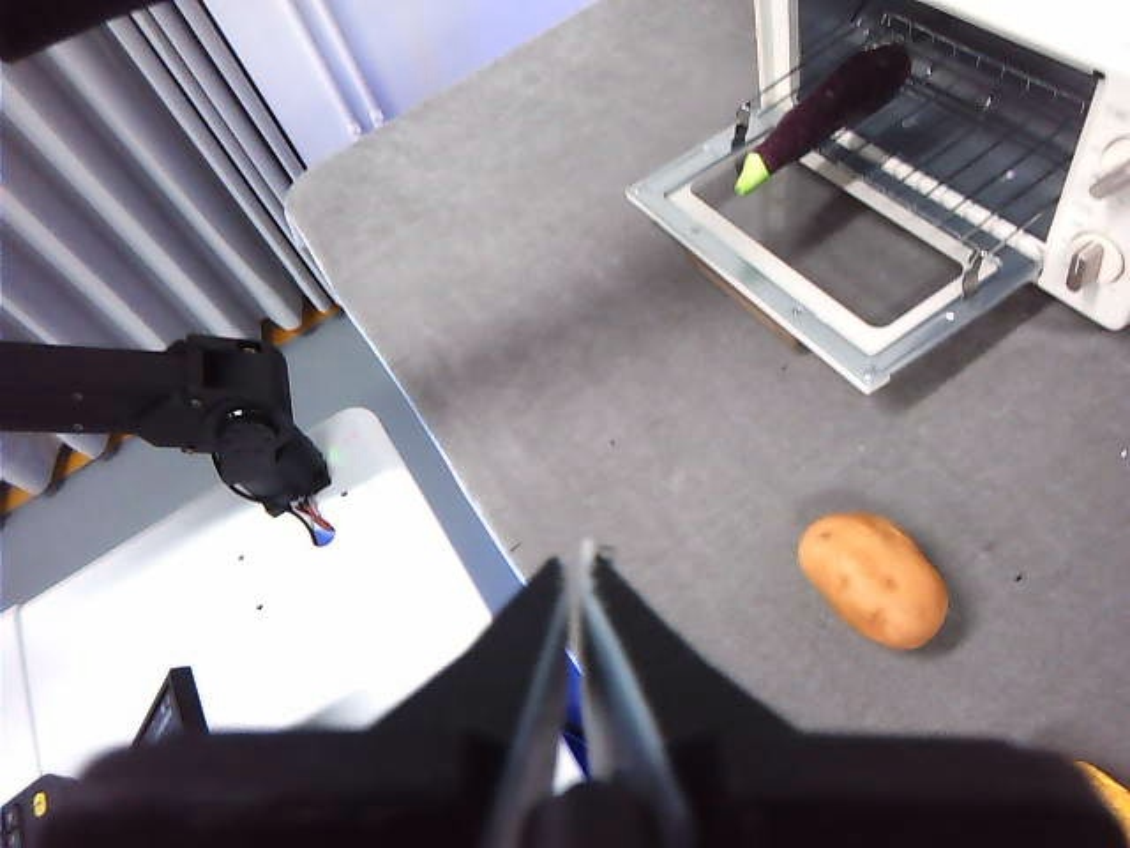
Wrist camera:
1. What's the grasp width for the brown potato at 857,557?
~6.1 centimeters
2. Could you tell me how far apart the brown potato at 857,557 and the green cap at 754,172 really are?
~29.9 centimeters
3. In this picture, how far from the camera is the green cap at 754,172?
~59.8 centimeters
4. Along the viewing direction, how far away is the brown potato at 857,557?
~46.7 centimeters
